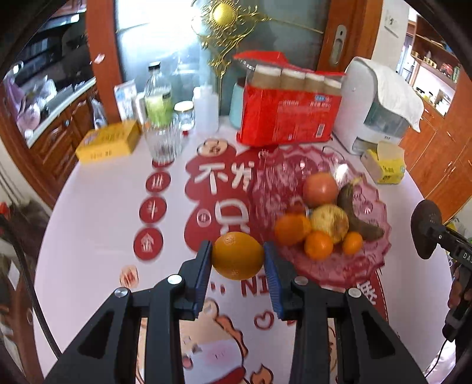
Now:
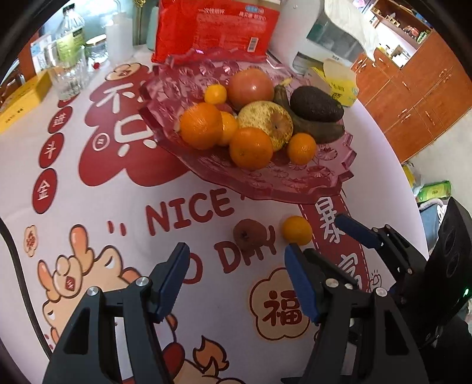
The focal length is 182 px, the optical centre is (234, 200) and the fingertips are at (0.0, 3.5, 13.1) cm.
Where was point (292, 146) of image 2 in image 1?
[346, 243]
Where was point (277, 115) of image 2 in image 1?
[339, 220]
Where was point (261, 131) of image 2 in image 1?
[326, 234]
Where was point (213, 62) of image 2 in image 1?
[292, 160]
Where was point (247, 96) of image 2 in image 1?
[319, 198]
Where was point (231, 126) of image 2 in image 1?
[307, 228]
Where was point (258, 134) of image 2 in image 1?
[324, 238]
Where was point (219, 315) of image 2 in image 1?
[276, 352]
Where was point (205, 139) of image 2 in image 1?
[290, 240]
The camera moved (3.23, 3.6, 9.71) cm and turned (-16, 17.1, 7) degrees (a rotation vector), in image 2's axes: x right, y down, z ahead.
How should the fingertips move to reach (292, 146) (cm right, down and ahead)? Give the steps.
In image 1: (346, 243)
Lens distortion: too large to triangulate
Depth ≈ 19.3 cm
Right of the camera ≈ 6.6 cm
Down from the camera ≈ -6.1 cm
Offset = (right, down, depth) - fingertips = (6.6, -6.1, 19.3) - (0.0, 3.5, 13.1) = (6.6, -9.6, 6.2) cm
Would the fingertips close on that exact spot? no
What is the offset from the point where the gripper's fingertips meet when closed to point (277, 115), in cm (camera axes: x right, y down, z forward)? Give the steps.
In image 1: (339, 220)
Lens distortion: too large to triangulate
Depth ≈ 18.8 cm
Right of the camera ≈ 4.9 cm
Down from the camera ≈ -9.7 cm
Offset = (right, down, depth) - fingertips = (4.9, -9.7, 18.8) - (0.0, 3.5, 13.1) = (4.9, -13.2, 5.7) cm
Would the fingertips close on that exact spot? no
